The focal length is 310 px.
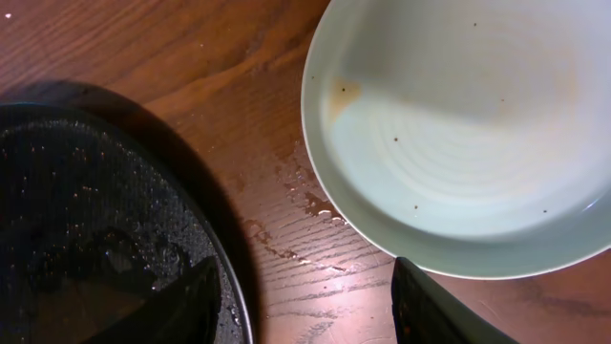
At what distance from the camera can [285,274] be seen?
0.728ft

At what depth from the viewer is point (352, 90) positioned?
19.0cm

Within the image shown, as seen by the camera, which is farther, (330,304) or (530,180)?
(330,304)

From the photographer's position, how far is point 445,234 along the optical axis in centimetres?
18.7

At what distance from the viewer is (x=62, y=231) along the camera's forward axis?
26.9cm

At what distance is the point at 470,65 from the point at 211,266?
0.17 m

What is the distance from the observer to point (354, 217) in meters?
0.18

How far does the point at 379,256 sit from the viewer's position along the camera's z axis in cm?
20.3

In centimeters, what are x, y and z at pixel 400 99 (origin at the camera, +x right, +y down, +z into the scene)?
(5.8, -4.2, 18.4)

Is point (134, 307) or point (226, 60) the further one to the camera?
point (134, 307)

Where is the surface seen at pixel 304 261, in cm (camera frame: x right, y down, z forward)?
(0.1, 6.4, 21.7)

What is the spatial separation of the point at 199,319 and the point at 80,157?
0.785 ft

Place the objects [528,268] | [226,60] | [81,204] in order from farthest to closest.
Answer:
[81,204], [226,60], [528,268]

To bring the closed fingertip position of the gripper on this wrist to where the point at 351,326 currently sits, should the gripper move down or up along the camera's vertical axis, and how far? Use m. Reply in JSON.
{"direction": "down", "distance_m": 0.073}

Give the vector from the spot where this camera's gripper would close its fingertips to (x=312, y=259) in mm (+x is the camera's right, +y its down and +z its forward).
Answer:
(7, 27, 121)

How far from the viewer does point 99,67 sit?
0.784 ft

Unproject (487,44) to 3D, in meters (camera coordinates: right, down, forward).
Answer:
(0.102, -0.069, 0.169)

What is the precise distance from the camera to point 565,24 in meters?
0.16

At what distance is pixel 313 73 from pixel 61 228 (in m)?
0.26

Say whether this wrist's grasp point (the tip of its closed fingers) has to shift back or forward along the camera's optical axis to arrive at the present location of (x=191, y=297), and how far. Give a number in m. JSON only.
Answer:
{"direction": "back", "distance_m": 0.021}

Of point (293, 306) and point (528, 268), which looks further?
point (293, 306)

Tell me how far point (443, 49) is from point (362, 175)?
8.6 cm

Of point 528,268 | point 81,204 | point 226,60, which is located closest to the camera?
point 528,268

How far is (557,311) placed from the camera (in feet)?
0.59

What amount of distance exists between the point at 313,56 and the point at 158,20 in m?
0.12

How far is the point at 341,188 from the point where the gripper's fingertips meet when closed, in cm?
10.1

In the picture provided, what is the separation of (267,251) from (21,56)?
10.36 inches
